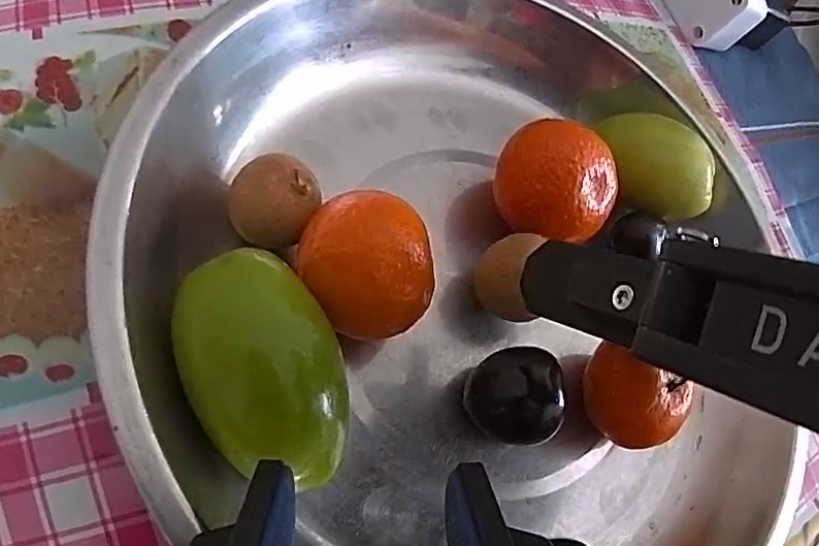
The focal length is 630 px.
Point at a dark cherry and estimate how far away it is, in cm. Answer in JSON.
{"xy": [515, 393], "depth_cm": 16.1}
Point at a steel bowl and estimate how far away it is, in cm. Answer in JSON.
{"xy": [394, 76], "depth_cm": 20.4}
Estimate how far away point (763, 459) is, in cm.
18.0
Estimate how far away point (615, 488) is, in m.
0.183
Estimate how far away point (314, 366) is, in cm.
13.3
